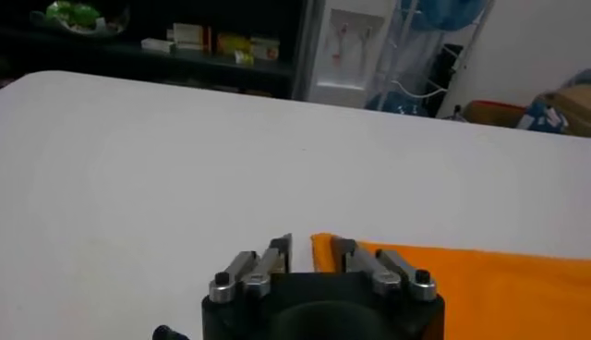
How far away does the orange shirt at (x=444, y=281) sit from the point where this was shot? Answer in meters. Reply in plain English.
About 0.22 m.

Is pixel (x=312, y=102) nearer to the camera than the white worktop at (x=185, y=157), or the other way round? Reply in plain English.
The white worktop at (x=185, y=157), I think.

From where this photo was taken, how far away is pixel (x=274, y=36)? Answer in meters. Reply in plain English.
Depth: 1.57 m.

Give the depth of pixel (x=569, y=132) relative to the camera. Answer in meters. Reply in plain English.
Maybe 1.66 m.

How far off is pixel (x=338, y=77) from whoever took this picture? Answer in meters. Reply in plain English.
That's 1.42 m.

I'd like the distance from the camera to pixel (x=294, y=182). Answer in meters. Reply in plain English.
It's about 0.29 m away.

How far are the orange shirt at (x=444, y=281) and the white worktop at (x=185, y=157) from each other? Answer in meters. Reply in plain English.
Close to 0.25 m.

